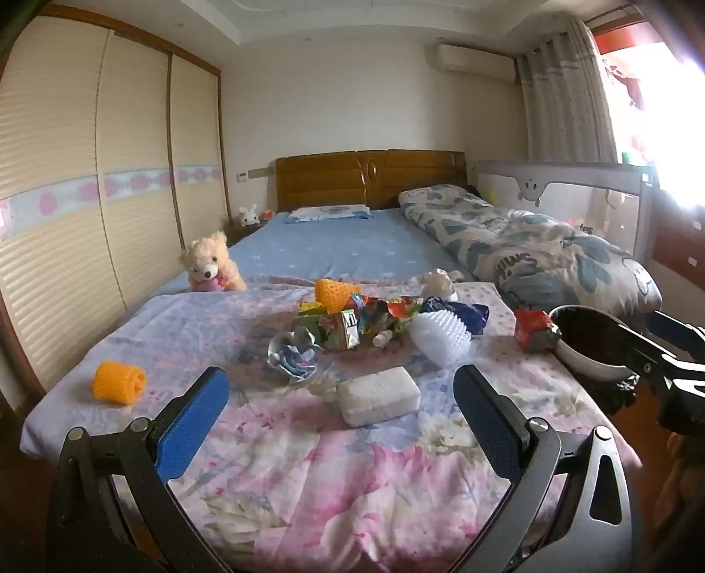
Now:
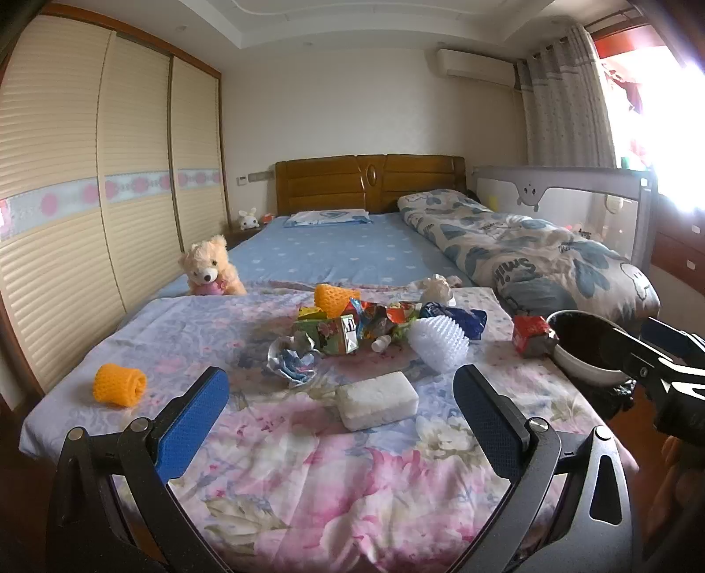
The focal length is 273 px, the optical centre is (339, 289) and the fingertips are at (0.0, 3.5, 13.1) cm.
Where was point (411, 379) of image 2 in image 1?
[413, 374]
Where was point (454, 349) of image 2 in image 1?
[456, 343]
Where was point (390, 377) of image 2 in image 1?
[392, 372]
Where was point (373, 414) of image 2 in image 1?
[374, 409]
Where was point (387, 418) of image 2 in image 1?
[388, 414]
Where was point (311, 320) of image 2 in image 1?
[312, 315]
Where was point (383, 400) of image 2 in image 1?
[384, 395]
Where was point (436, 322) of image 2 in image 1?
[438, 316]
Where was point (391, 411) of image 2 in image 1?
[392, 406]
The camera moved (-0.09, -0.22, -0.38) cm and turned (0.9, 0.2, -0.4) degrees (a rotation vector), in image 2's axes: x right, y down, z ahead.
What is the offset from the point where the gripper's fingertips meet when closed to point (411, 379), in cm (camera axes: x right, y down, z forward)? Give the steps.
In image 1: (413, 374)
Lens distortion: small
With the camera's turn undone = (413, 374) rotated by (-0.9, -0.2, 0.4) degrees = (412, 379)
Disparity in x = 412 − 411 = 1 px, too small to triangulate
Depth by eye ≈ 32.4 cm
Right of the camera ≈ 9.1 cm
Down from the camera ≈ 11.4 cm
Offset = (right, down, depth) − fingertips = (9.1, 11.4, 32.4) − (0.0, 3.5, 13.1) = (9.1, 7.9, 19.3) cm
If I closed now, would that point be between the fingertips? no
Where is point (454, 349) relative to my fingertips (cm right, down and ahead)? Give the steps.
In image 1: (456, 343)
Lens distortion: small
With the camera's turn undone = (456, 343) rotated by (-0.9, -0.2, 0.4) degrees = (455, 348)
Disparity in x = 455 − 454 = 1 px, too small to triangulate
Depth by eye ≈ 31.6 cm
Right of the camera ≈ 14.5 cm
Down from the camera ≈ 7.5 cm
Offset = (right, down, depth) − fingertips = (14.5, 7.5, 31.6) − (0.0, 3.5, 13.1) = (14.5, 4.0, 18.5) cm
If I closed now, would that point be between the fingertips? no
